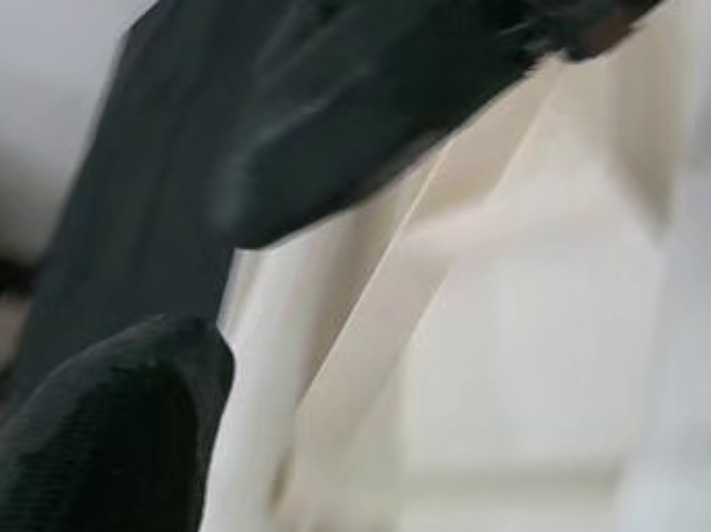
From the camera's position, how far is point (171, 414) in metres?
0.084

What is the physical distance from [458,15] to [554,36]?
0.019 m

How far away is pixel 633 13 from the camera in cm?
15.0

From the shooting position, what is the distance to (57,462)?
7.0 cm

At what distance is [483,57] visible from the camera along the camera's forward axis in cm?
15.3

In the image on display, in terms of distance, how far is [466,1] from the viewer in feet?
0.486

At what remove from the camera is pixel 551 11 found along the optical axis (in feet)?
0.487

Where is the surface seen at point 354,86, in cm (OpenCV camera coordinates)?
(0.0, -3.3, 15.6)

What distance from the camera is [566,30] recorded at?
0.495ft

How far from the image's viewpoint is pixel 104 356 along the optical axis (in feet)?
0.279

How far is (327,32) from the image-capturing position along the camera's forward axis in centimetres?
15.7

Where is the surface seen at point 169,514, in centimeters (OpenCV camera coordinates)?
(-1.7, 2.3, 8.1)

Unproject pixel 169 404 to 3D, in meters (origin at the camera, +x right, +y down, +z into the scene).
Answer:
(-0.018, 0.013, 0.085)
